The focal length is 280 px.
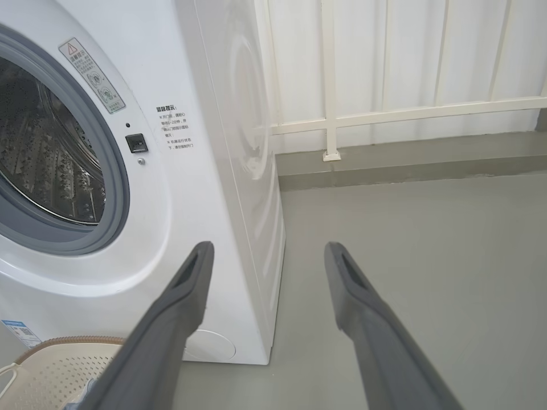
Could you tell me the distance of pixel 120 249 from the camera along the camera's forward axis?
1.371 ft

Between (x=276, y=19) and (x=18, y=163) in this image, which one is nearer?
(x=18, y=163)

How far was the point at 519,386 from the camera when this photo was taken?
43.8 centimetres

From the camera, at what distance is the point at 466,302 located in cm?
57.9

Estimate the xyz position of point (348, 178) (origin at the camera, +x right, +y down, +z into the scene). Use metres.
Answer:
(0.270, -0.095, 1.016)

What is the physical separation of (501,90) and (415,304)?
84.9cm

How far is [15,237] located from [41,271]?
76 mm

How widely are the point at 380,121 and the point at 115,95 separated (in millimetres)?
938

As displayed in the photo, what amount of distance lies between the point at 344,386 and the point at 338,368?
0.102ft

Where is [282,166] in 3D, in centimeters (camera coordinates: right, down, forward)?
(3.8, -15.0, 109.7)

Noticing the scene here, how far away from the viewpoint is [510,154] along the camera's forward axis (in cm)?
92.3

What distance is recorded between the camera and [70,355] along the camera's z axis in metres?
0.487

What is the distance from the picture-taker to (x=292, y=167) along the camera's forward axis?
1.080 m

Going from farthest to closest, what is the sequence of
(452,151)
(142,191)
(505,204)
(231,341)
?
1. (452,151)
2. (505,204)
3. (231,341)
4. (142,191)

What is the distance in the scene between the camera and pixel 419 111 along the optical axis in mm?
999

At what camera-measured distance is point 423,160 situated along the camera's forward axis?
97.6 cm

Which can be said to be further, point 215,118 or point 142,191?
point 142,191

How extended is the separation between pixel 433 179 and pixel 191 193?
91.6cm

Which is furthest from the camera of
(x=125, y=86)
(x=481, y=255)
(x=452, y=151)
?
(x=452, y=151)

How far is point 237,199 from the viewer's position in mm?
376

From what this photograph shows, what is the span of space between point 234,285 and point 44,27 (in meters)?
0.374

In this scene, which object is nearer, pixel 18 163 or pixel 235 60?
pixel 235 60

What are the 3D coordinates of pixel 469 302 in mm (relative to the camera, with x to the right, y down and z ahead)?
(397, 197, 578)
